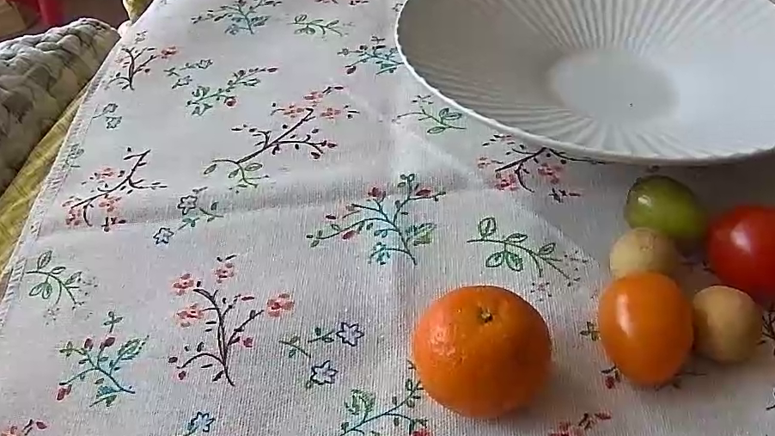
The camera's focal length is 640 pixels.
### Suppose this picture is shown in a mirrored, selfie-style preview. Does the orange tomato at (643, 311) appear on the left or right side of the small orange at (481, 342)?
Left.

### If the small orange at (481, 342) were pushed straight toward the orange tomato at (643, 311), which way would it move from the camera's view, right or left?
Right.

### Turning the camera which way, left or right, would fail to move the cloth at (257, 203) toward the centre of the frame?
Right.

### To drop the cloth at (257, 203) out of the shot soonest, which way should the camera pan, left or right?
Right.

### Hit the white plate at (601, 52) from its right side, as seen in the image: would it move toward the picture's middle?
Yes.

